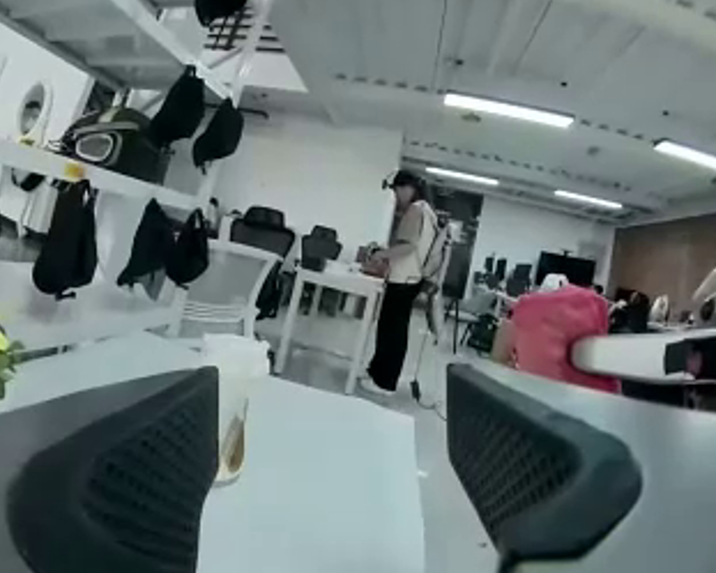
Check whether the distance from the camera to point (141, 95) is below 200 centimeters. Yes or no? Yes
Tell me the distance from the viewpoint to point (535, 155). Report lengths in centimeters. I'd say 446 centimeters.
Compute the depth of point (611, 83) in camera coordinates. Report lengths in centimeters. The depth is 246 centimeters.
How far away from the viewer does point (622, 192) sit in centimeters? 454 centimeters or so.
